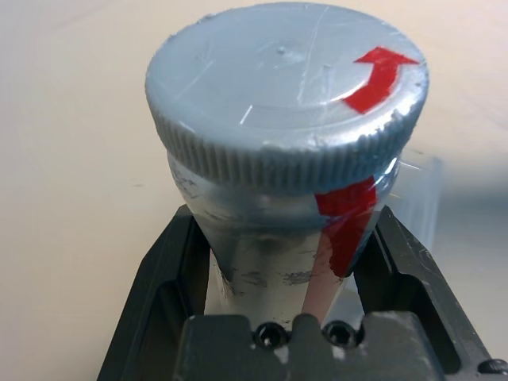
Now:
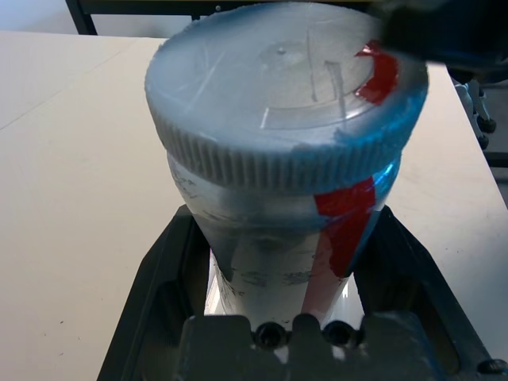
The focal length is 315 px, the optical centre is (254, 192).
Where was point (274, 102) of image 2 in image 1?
moved
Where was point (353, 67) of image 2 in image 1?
moved
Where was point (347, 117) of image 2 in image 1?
moved
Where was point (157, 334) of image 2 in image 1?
on the gripper
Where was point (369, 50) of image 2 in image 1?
moved
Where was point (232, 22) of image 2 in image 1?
moved
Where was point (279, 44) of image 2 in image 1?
moved
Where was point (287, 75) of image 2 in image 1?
moved
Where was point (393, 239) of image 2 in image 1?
on the gripper
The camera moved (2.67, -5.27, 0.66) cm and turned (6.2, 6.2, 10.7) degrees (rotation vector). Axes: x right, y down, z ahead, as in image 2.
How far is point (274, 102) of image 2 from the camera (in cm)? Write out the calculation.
Same point in image 1: it moved, so can't triangulate
Estimated depth: about 5.8 cm
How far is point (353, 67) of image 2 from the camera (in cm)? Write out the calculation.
Same point in image 1: it moved, so can't triangulate
Estimated depth: about 6.3 cm
